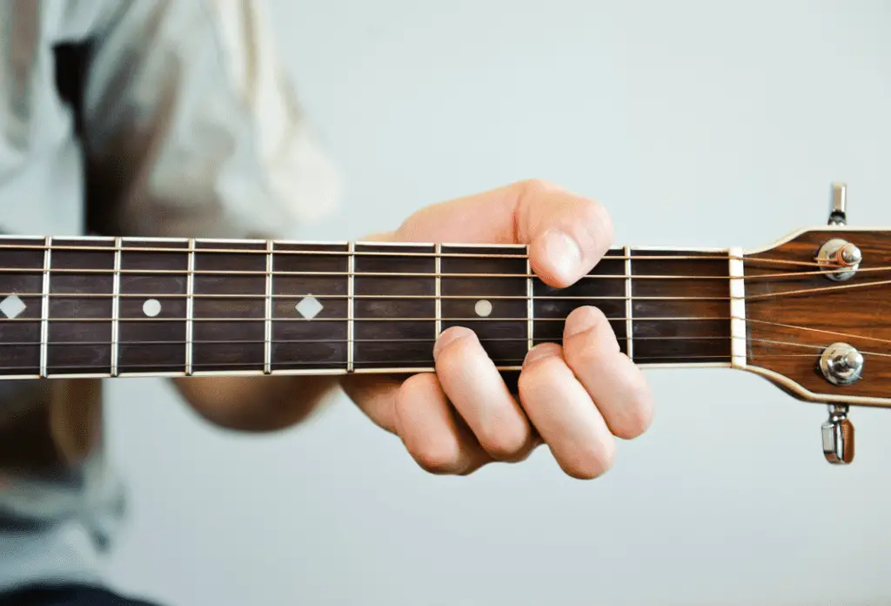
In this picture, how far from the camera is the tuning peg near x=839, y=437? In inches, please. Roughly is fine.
About 9 inches.

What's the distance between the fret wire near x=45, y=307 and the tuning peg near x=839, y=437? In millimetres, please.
About 277 millimetres.

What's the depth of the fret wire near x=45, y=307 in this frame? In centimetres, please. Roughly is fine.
About 21 centimetres.

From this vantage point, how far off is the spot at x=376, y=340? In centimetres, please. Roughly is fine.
About 23 centimetres.

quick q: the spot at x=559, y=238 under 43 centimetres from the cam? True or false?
True.

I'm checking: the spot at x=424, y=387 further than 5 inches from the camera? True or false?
True.

